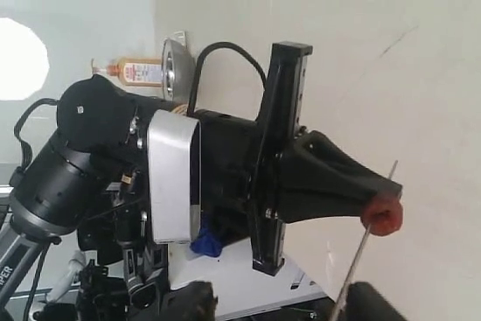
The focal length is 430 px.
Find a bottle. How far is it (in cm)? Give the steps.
Pixel: (135, 72)
Opposite edges: (126, 85), (127, 58)
Size in pixels = √((127 - 126)² + (85 - 58)²) = 27 px
Physical size ≈ 8.8 cm
Distance from the camera = focal length × physical size / size in pixels = 430 × 8.8 / 27 = 140.1 cm
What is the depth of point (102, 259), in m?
2.237
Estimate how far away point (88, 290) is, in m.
1.689
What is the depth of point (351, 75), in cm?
56.1
